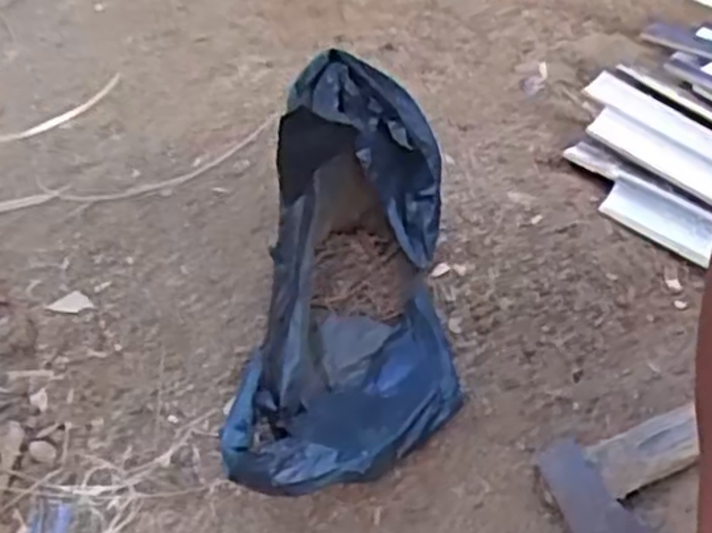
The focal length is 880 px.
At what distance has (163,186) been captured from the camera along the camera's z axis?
81.8cm

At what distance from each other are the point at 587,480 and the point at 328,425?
0.169m

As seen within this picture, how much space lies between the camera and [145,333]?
2.275ft

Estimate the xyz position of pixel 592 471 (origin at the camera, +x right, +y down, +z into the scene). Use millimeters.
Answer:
(148, 129, 542)

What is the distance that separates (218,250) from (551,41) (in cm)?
43.8

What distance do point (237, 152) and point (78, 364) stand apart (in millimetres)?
271

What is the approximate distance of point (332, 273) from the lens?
687 millimetres

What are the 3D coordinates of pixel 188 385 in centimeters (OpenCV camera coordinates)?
(-12.3, 8.8, 65.0)

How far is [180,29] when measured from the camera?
3.403 ft

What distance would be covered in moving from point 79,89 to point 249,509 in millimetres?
558

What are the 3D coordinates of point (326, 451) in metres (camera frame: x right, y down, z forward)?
(-0.018, 0.115, 0.543)

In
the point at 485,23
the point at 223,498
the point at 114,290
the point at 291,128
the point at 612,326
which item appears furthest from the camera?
the point at 485,23

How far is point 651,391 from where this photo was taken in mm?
599

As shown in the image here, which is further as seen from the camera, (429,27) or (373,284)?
(429,27)

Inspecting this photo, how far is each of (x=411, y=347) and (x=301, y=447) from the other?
12.3 centimetres

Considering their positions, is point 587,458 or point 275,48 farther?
point 275,48

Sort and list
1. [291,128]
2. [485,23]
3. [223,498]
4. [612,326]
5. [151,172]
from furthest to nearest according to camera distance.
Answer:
1. [485,23]
2. [151,172]
3. [612,326]
4. [223,498]
5. [291,128]

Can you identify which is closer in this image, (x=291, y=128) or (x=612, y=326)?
(x=291, y=128)

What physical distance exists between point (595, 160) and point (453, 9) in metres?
0.326

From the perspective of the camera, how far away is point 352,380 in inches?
24.70

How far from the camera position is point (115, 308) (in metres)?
0.707

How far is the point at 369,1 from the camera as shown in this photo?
104.2 centimetres

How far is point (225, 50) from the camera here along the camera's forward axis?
98.6cm
